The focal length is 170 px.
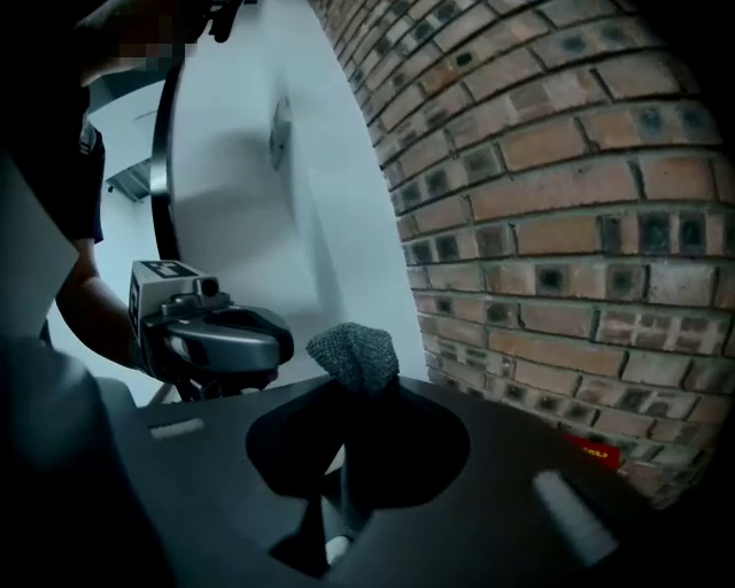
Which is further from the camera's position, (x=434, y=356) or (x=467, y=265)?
(x=434, y=356)

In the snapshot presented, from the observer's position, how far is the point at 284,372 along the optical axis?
1.439ft

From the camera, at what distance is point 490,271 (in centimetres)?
24.9

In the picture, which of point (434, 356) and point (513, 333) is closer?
point (513, 333)

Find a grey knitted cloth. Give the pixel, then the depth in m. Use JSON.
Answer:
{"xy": [355, 350], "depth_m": 0.091}

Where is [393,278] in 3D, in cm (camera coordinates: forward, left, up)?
(40.6, -6.5, 2.6)

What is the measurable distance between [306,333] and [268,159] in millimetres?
507

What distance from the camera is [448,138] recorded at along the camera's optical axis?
21.5cm

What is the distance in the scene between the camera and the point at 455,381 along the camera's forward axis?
0.394 m

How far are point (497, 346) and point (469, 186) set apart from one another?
288 millimetres

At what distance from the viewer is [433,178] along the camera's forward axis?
27.1cm

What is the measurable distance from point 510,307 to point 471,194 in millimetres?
193

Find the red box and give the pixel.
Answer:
[592, 450]

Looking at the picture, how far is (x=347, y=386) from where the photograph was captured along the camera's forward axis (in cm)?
8.6

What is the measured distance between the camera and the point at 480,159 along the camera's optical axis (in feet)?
0.636

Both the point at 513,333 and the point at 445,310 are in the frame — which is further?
the point at 445,310

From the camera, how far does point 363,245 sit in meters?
0.372

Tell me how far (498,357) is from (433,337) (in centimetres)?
16.5

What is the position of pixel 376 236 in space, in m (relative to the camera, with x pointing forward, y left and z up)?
(0.380, -0.023, 0.120)
